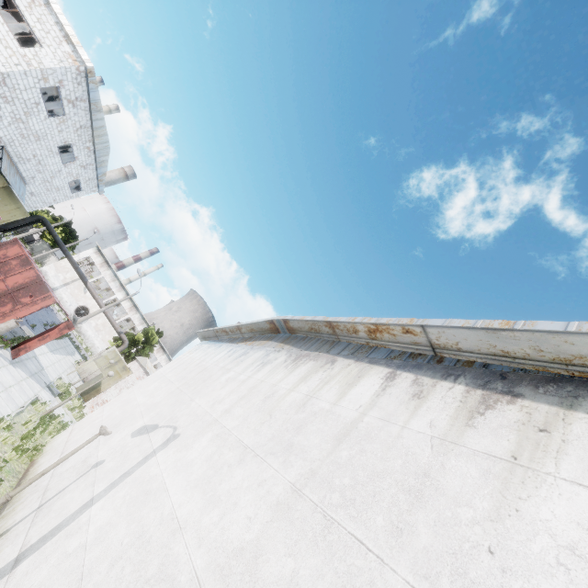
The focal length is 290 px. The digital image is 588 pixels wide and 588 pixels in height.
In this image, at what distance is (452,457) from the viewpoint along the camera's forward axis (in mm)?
3104

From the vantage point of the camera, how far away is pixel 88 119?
21.8 metres

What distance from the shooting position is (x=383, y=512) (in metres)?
2.93

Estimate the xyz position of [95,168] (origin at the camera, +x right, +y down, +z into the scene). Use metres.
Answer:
(-19.23, -12.12, 28.42)

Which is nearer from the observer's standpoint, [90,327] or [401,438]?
[401,438]

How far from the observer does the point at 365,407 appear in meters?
4.52

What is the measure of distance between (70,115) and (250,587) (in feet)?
91.4

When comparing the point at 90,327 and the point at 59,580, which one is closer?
the point at 59,580

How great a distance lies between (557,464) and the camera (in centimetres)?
257

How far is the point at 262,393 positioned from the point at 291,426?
1.85 meters

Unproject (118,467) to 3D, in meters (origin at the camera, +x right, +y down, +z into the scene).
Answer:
(-4.10, 4.05, 6.88)

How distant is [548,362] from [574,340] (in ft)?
1.50

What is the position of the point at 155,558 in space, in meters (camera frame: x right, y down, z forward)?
(-1.80, 3.44, 3.82)

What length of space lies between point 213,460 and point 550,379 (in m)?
5.14

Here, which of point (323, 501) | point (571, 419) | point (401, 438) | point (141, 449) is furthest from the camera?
point (141, 449)

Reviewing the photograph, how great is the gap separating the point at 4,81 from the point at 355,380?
78.0 feet

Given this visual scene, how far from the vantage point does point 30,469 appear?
399 inches

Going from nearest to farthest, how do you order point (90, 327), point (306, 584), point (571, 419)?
point (306, 584) < point (571, 419) < point (90, 327)

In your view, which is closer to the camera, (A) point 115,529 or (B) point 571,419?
(B) point 571,419

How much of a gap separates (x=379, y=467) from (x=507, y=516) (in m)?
1.28

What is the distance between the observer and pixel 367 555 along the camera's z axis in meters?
2.65

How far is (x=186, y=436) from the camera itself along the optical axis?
6590 mm

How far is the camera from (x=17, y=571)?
504cm
